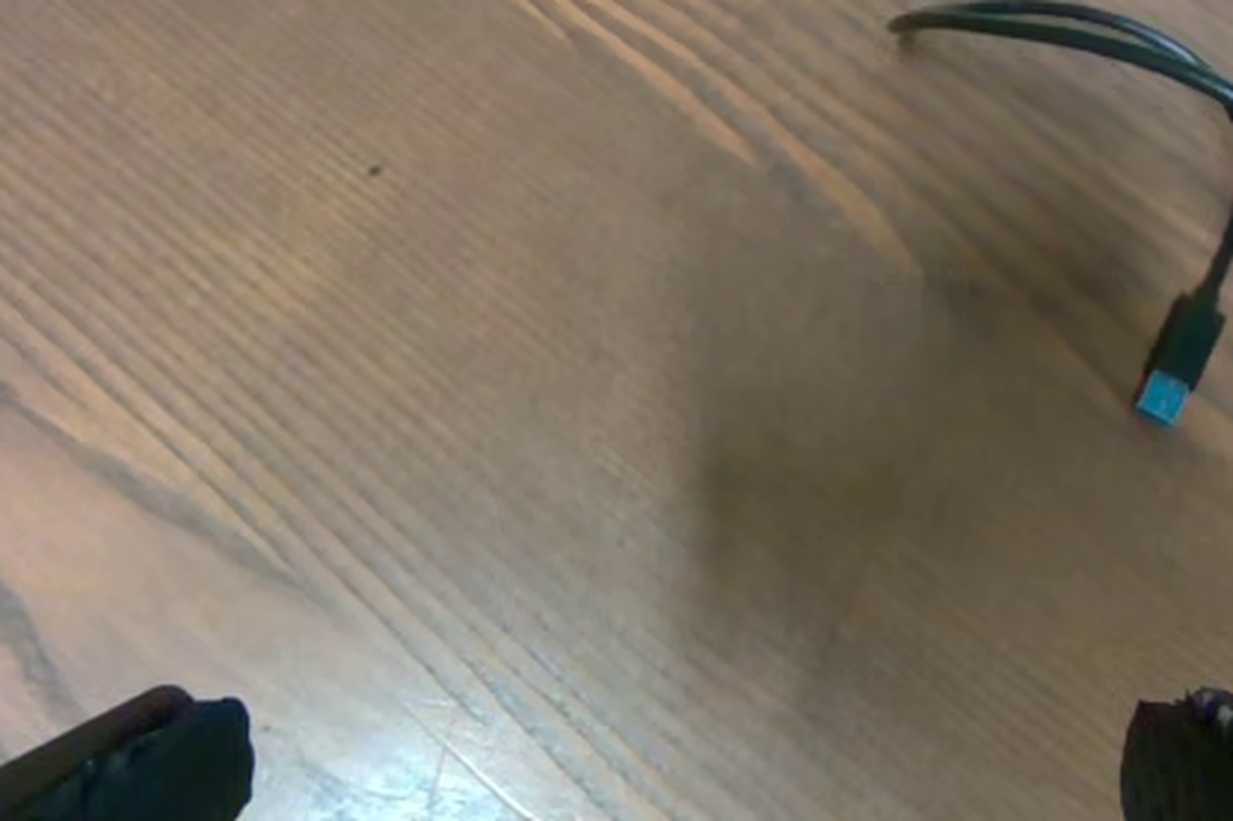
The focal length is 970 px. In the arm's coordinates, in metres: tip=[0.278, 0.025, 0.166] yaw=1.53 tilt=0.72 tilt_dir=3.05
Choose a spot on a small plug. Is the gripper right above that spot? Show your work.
Small plug: pixel (1195, 321)
Spot straight below the gripper: (653, 694)
Offset right in the picture ≈ 0.164 m
Offset up in the picture ≈ 0.111 m
Picture right, in the arm's axes = (cos(yaw), sin(yaw)) = (cos(1.53), sin(1.53)) = (0.041, 0.999)
Picture up, in the arm's axes = (-sin(yaw), cos(yaw)) = (-0.999, 0.041)
Move = offset right * picture right + offset up * picture up = 0.164 * (0.041, 0.999) + 0.111 * (-0.999, 0.041) = (-0.104, 0.168) m
Target = tip + move = (0.278, 0.025) + (-0.104, 0.168) = (0.174, 0.193) m
Distance to move = sqrt((-0.104)^2 + 0.168^2) = 0.198 m
Lined up (within 0.02 m)? 0.198 >= 0.02, so no
